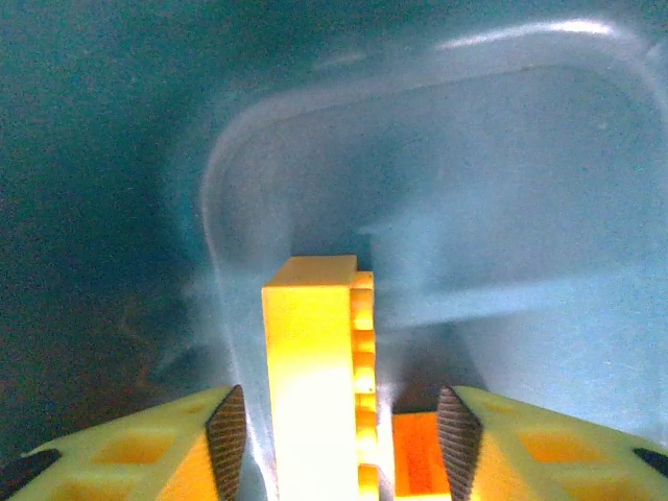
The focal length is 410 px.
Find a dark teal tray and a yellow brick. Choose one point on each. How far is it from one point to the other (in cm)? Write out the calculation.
Dark teal tray: at (501, 187), depth: about 10.8 cm
Yellow brick: at (313, 354), depth: about 9.0 cm
Gap in the image plane: about 6.3 cm
Depth gap = 10.8 - 9.0 = 1.8 cm
Total distance = sqrt(gap in the image plane^2 + depth gap^2) = sqrt(6.3^2 + 1.8^2) = 6.6 cm
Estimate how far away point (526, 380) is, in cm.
12.0
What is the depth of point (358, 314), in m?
0.091
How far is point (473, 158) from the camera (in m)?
0.107
